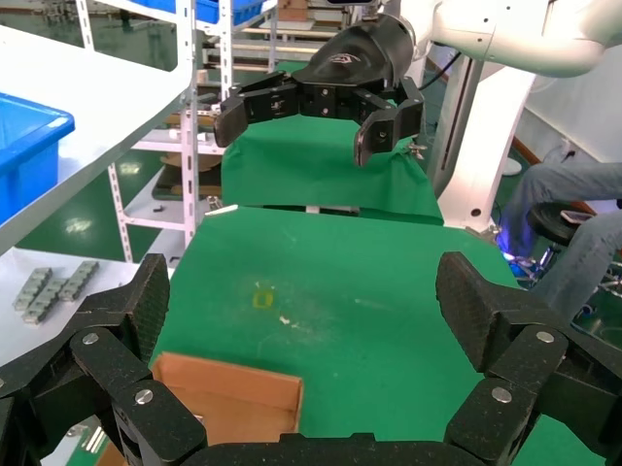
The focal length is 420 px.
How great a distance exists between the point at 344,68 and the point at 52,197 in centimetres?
27.9

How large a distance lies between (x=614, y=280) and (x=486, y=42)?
2.16 m

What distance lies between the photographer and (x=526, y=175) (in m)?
2.08

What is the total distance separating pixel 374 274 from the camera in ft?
2.56

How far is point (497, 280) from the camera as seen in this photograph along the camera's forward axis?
0.80m

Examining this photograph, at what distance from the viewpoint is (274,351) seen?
1.988 feet

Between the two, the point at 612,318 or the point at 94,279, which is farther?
the point at 612,318

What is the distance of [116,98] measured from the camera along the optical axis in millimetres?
568

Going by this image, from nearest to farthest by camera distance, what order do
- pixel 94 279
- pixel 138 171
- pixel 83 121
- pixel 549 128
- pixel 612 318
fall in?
pixel 83 121, pixel 94 279, pixel 612 318, pixel 138 171, pixel 549 128

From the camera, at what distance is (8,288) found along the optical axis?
2.531 ft

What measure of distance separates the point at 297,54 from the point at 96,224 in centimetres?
153.7

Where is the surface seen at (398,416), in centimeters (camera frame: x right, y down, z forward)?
(11.0, 23.4, 54.3)

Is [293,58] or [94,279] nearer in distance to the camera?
[94,279]

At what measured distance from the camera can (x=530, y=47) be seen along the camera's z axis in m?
0.56

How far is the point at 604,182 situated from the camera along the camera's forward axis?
184.7 cm

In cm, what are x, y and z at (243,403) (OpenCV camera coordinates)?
(-8.6, 21.6, 52.7)

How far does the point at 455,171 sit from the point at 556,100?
2.01m

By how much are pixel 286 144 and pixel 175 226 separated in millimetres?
621

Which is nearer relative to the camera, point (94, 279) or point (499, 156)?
point (94, 279)

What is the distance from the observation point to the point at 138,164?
108.71 inches

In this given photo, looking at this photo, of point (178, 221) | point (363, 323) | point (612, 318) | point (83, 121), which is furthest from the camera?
point (612, 318)

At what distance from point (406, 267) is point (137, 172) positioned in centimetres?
232.8

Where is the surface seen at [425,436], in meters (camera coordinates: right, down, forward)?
(0.138, 0.249, 0.526)
